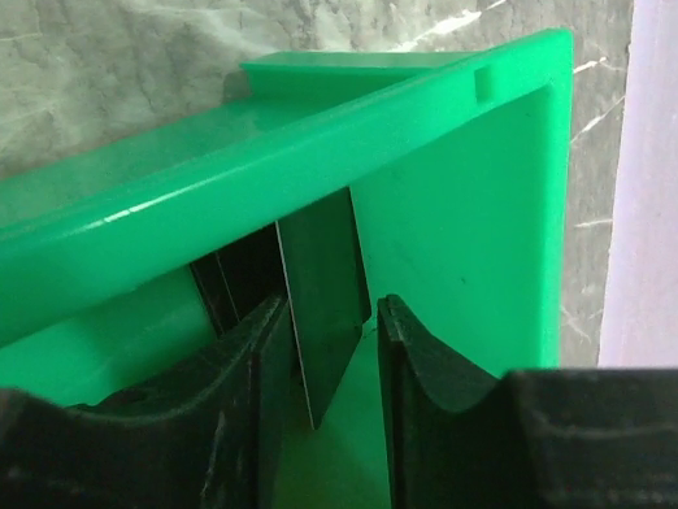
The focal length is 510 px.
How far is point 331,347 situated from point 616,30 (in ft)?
0.882

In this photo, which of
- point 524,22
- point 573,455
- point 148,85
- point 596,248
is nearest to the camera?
point 573,455

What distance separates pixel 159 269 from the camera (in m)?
0.065

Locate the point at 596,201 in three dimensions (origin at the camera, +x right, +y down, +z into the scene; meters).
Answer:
(0.180, -0.037, 0.348)

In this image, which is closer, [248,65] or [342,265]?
[248,65]

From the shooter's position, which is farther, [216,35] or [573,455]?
[216,35]

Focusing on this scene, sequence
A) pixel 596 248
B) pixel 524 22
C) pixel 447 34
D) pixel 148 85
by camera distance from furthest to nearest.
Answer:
pixel 596 248 → pixel 524 22 → pixel 447 34 → pixel 148 85

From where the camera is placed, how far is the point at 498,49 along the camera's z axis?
0.315 ft

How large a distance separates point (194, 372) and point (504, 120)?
8.7 cm

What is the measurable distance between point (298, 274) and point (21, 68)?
85 millimetres

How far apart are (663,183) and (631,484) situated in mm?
403

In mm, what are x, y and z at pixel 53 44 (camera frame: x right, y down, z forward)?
(-64, -47, 114)

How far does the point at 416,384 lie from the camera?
0.080 metres

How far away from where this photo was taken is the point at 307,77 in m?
0.122

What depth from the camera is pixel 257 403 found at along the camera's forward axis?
9.8 centimetres

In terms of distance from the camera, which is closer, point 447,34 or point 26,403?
point 26,403

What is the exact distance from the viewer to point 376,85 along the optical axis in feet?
0.342

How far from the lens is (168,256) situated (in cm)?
6.4

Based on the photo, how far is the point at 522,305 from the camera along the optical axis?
5.59 inches

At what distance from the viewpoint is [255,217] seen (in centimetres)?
7.1

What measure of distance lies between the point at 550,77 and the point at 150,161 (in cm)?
8.5

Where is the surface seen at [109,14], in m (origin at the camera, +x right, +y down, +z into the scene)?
(-0.054, -0.057, 0.120)

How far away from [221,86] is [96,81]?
1.31 inches
